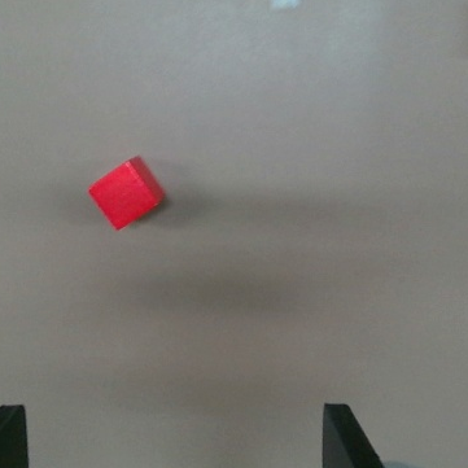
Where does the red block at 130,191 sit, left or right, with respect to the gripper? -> Left
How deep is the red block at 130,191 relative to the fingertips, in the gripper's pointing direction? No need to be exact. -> 30 centimetres
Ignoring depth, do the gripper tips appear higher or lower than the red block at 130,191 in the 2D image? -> Lower
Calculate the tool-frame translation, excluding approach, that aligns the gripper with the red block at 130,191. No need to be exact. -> Left by 6 centimetres, up by 7 centimetres
